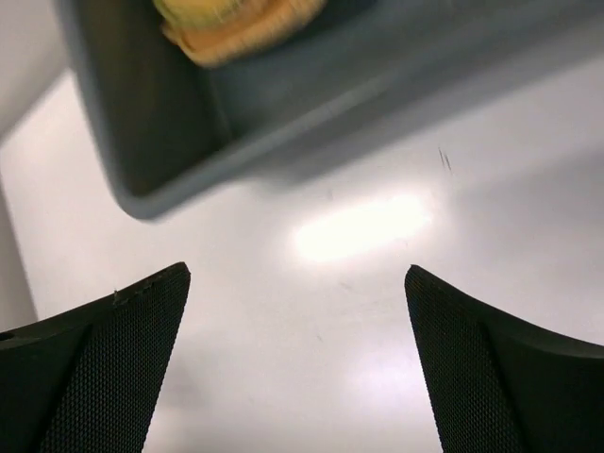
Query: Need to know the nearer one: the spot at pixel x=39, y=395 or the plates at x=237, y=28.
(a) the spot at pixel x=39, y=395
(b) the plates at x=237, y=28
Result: a
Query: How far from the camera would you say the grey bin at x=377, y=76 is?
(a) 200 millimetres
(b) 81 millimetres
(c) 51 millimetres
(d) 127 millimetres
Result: a
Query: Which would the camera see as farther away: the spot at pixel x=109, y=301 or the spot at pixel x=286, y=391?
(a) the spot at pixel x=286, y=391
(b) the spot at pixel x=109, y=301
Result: a
